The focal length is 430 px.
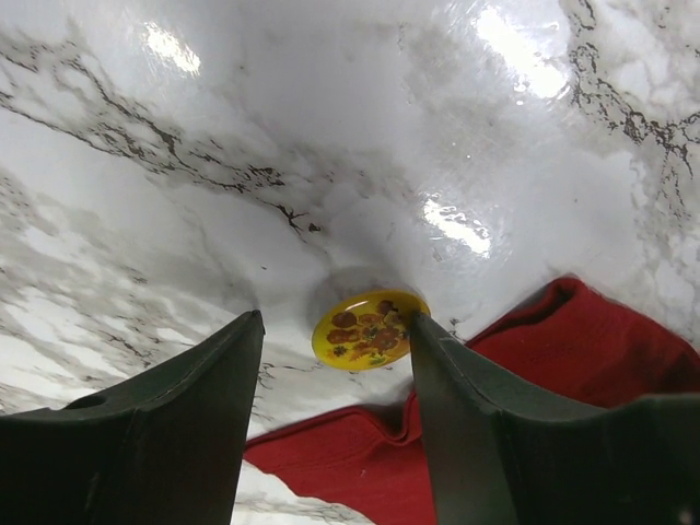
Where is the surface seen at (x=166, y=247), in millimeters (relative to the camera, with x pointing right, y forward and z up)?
(-58, 133, 6)

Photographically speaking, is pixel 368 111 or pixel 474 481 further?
pixel 368 111

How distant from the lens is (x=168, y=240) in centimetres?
13.2

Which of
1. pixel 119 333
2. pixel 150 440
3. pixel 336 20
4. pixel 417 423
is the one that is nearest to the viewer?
pixel 150 440

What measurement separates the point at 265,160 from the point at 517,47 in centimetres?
7.0

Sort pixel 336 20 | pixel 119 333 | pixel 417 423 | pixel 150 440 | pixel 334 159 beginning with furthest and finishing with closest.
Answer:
pixel 417 423 > pixel 119 333 > pixel 334 159 > pixel 336 20 > pixel 150 440

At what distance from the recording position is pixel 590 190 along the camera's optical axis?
5.05 inches

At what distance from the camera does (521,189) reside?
0.416 ft

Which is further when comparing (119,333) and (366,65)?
(119,333)

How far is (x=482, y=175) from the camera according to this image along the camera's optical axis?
12.3 centimetres

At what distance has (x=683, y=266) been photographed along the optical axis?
0.489 feet

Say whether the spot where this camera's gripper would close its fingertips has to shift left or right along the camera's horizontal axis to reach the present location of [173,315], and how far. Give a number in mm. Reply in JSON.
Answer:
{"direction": "left", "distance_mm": 57}

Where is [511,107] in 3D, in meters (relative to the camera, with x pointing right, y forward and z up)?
(0.041, 0.111, 0.042)

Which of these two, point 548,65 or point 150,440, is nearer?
point 150,440

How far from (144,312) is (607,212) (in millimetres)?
158

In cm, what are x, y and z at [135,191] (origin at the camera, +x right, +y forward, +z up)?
(-6.2, 12.1, 2.2)

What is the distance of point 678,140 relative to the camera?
4.69 inches

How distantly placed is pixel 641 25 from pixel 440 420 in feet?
0.345

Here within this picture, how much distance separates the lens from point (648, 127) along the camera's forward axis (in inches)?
4.58

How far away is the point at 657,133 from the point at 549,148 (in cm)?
3.0

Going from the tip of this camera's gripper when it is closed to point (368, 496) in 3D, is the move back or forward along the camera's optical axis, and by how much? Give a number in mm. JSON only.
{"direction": "forward", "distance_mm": 83}

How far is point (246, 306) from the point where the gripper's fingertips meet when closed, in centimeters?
3.1

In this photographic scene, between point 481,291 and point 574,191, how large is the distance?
1.75 inches

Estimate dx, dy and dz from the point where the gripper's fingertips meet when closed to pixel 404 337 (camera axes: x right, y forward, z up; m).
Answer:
(0.025, 0.011, -0.007)

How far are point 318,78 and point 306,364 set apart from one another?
0.110 metres

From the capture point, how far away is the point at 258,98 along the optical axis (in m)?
0.107

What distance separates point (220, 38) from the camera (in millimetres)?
98
